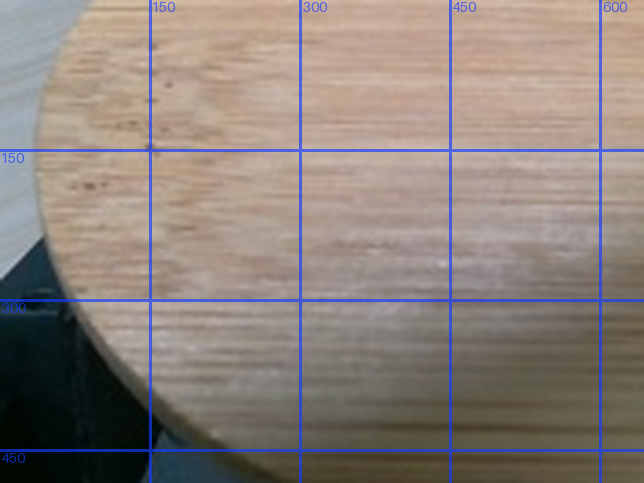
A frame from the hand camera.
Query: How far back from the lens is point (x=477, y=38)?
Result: 56 millimeters
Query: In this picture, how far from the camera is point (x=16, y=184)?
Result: 214 millimeters
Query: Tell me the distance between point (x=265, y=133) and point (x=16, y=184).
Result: 179 millimeters
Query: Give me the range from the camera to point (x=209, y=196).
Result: 50 millimeters
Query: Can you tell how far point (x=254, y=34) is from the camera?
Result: 57 millimeters
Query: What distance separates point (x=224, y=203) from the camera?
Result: 50 millimeters
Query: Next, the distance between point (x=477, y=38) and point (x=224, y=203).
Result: 22 millimeters
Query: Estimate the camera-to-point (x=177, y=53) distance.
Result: 57 millimeters
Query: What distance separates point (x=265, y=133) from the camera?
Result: 53 millimeters
